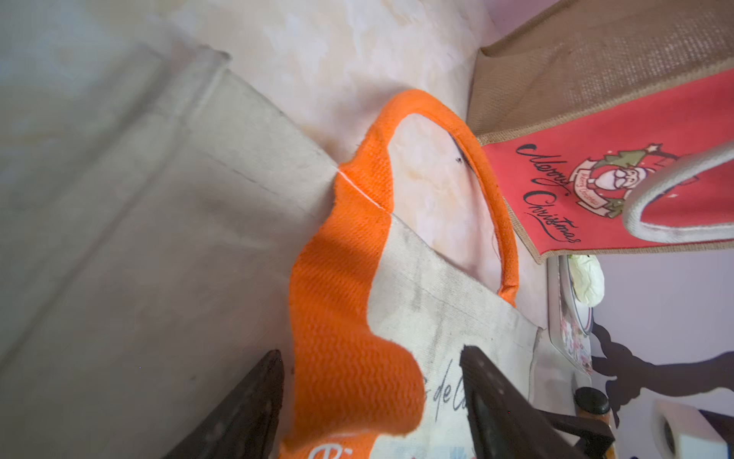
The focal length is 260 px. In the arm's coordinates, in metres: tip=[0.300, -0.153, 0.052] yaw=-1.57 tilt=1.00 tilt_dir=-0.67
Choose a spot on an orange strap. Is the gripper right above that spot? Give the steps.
Orange strap: pixel (340, 370)
Spot straight below the gripper: (370, 365)
Gap right in the picture ~ -0.025 m
Gap up in the picture ~ 0.005 m
Picture right, in the arm's axes = (cos(yaw), sin(yaw)) = (cos(-1.57), sin(-1.57)) = (0.001, -1.000)
Picture up, in the arm's axes = (-sin(yaw), cos(yaw)) = (1.000, 0.001)
Move = gap right * picture right + gap up * picture up = -0.025 * (0.001, -1.000) + 0.005 * (1.000, 0.001) = (0.005, 0.025) m
Goal = tip + move = (0.300, -0.153) + (0.005, 0.025) = (0.305, -0.128) m
Distance to move = sqrt(0.005**2 + 0.025**2) = 0.025 m
Lined up (within 0.02 m)? 0.025 >= 0.02, so no
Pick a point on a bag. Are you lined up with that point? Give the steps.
Bag: pixel (602, 94)
Spot straight below the gripper: (370, 365)
Gap right in the picture ~ 0.168 m
Gap up in the picture ~ 0.159 m
Picture right, in the arm's axes = (cos(yaw), sin(yaw)) = (cos(-1.57), sin(-1.57)) = (0.001, -1.000)
Picture up, in the arm's axes = (-sin(yaw), cos(yaw)) = (1.000, 0.001)
Move = gap right * picture right + gap up * picture up = 0.168 * (0.001, -1.000) + 0.159 * (1.000, 0.001) = (0.159, -0.168) m
Goal = tip + move = (0.300, -0.153) + (0.159, -0.168) = (0.459, -0.321) m
Distance to move = sqrt(0.159**2 + (-0.168)**2) = 0.231 m
Lined up (within 0.02 m)? 0.231 >= 0.02, so no
